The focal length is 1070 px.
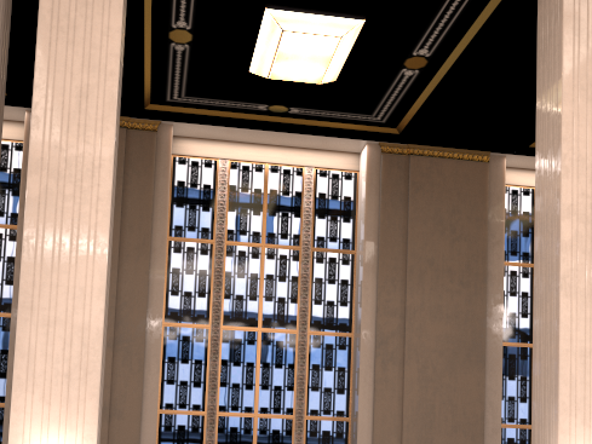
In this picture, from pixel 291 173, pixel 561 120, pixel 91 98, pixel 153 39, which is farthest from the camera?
pixel 291 173

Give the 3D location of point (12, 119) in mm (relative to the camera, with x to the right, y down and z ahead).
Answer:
(-4249, -1511, 16763)

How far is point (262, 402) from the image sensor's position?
1640 centimetres

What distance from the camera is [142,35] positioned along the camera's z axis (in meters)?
13.5

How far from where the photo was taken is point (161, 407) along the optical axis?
1618 cm

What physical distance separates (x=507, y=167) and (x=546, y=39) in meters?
7.21

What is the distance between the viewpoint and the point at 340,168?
57.0ft

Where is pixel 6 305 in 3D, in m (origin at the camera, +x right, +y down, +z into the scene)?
(-4.30, 1.27, 16.22)

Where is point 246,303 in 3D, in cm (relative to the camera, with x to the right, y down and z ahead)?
(-77, 127, 1671)

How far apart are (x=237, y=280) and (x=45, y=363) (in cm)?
793

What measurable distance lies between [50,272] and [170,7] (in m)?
4.84

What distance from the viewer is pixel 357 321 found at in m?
16.6

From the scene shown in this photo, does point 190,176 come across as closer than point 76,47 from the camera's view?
No

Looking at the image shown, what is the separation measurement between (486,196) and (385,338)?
2.82 metres

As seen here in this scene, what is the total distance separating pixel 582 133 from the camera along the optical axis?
10.1m

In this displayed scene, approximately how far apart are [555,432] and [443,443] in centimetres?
666

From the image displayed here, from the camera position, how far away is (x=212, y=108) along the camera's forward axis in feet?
53.4

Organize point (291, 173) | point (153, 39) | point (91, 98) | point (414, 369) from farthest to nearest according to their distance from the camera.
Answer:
point (291, 173) → point (414, 369) → point (153, 39) → point (91, 98)

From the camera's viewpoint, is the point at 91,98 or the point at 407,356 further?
the point at 407,356

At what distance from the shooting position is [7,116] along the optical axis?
16668 mm

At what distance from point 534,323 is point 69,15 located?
16.8ft

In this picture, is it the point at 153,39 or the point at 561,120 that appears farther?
the point at 153,39

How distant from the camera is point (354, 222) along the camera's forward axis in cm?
1726
